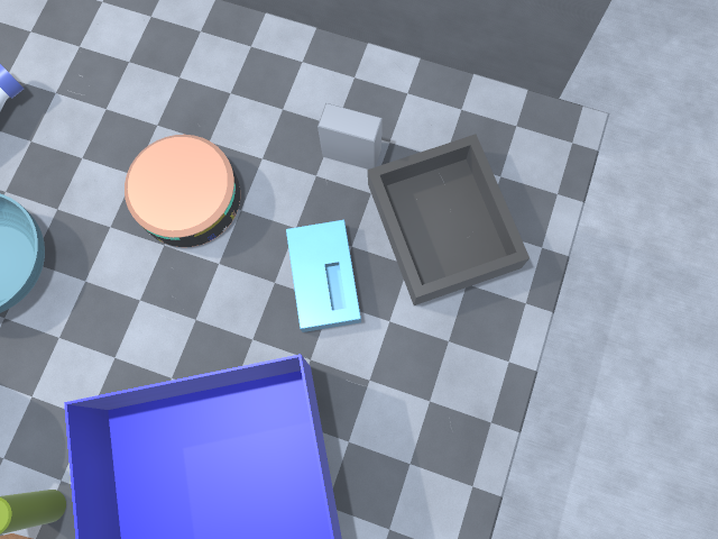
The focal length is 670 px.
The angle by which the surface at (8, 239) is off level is 0 deg.
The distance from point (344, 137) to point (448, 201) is 100 mm.
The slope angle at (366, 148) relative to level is 90 deg.
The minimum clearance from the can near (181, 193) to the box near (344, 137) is 72 mm.
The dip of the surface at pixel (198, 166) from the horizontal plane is 0 deg.
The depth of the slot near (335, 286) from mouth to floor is 9 mm.
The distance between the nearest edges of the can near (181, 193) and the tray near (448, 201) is 104 mm.
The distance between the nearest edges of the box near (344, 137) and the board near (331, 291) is 52 mm.
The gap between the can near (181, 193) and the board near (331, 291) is 45 mm.
